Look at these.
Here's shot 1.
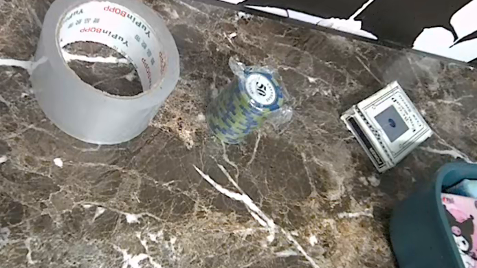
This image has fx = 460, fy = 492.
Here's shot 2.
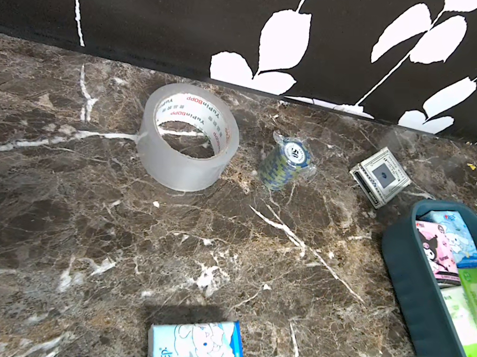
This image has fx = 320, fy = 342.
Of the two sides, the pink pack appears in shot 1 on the right.
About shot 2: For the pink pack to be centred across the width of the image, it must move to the left.
